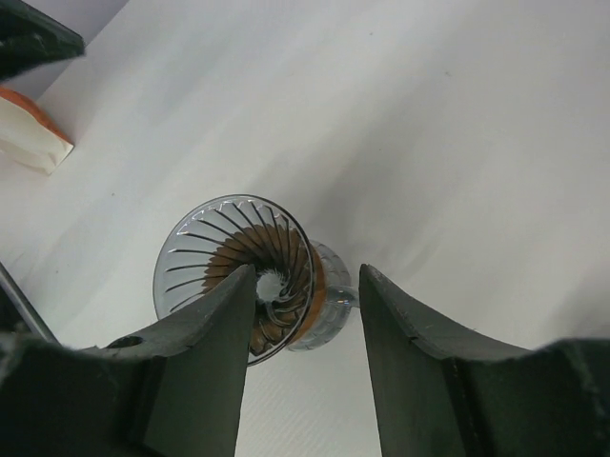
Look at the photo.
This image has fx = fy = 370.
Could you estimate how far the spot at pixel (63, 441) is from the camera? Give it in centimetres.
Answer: 4.0 centimetres or so.
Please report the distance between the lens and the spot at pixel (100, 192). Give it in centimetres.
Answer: Approximately 47.2 centimetres.
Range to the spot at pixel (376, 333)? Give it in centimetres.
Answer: I'd estimate 11.1 centimetres.
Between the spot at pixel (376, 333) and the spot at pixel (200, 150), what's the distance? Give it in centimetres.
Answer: About 39.5 centimetres.
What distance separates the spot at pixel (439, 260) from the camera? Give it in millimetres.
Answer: About 361 millimetres.
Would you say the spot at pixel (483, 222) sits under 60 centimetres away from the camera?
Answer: Yep.
